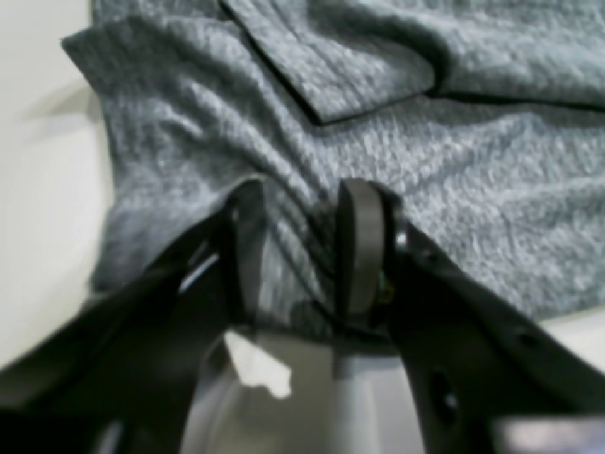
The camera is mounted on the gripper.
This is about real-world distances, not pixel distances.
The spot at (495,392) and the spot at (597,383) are 0.014 metres apart.
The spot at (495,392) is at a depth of 0.056 metres.
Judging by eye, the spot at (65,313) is 0.133 metres from the camera.
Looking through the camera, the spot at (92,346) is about 0.056 metres away.
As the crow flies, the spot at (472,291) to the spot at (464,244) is 0.051 metres.
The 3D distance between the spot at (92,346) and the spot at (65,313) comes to 0.096 metres.
